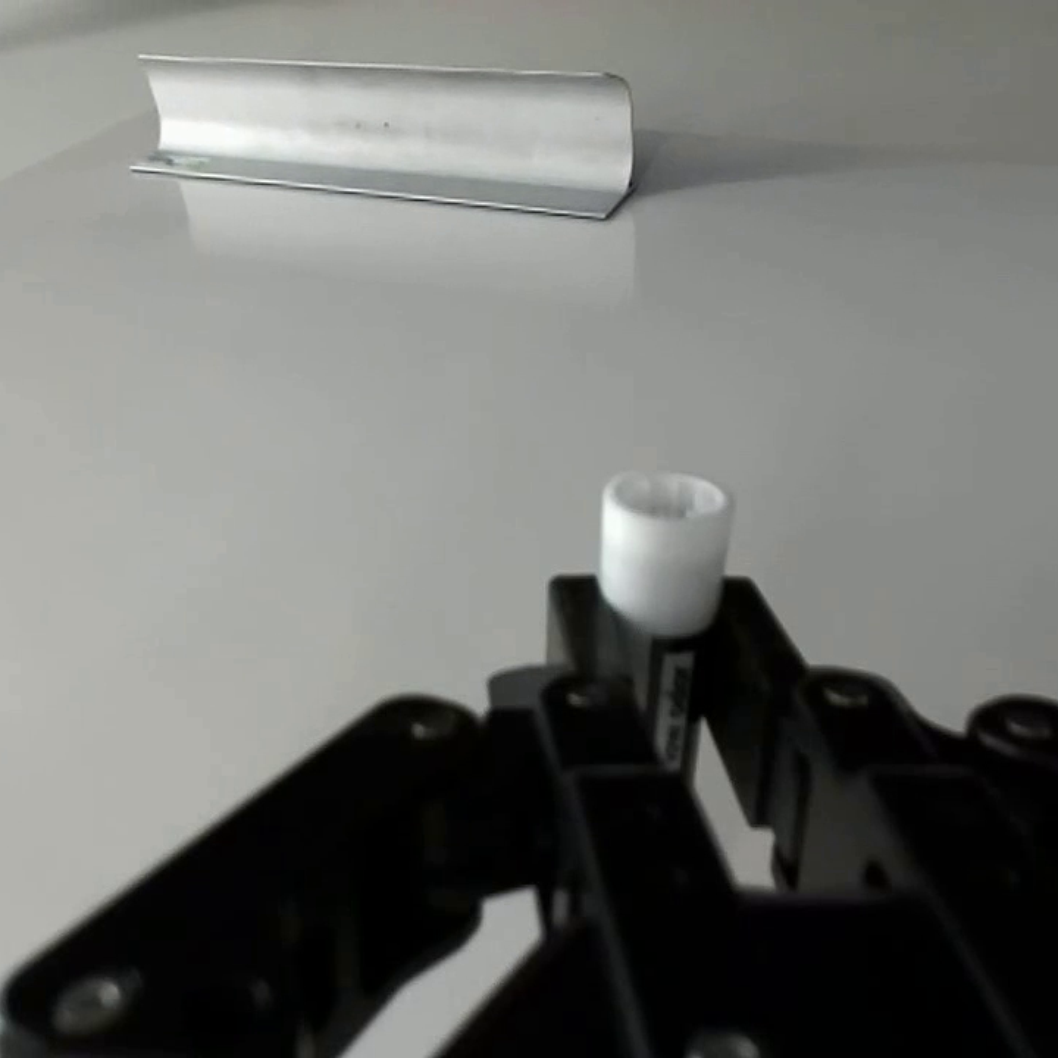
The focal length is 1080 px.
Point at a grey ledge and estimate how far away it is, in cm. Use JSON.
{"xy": [387, 134], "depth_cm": 57.1}
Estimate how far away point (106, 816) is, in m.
0.263
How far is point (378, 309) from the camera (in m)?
0.461
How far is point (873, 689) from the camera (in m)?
0.130
